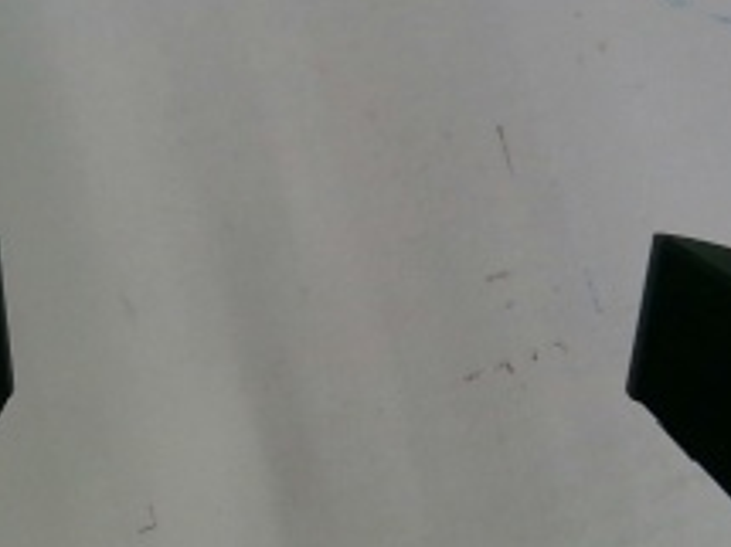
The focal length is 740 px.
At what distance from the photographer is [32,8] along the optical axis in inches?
8.18

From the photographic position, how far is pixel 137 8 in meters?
0.214

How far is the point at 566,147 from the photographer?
24.2 centimetres

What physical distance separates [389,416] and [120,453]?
8.2cm

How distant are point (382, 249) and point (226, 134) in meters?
0.060

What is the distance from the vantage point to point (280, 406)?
0.227 metres

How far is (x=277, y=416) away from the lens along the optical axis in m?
0.227

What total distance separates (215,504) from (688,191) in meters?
0.177

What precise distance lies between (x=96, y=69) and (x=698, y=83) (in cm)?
19.0

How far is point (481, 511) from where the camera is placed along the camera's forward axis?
240mm

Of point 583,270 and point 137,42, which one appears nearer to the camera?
point 137,42

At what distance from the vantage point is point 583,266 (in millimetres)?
244

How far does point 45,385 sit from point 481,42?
17.1cm

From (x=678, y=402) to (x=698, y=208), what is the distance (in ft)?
0.548

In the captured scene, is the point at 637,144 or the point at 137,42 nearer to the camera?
the point at 137,42

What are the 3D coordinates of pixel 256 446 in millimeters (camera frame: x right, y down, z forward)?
(-34, 53, 226)

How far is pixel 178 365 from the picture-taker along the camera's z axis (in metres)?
0.220

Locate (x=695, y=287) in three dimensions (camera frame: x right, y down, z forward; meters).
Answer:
(0.039, 0.001, 0.096)

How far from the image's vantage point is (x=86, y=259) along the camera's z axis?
0.214 m

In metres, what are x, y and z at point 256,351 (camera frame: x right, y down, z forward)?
(-0.034, 0.024, 0.225)
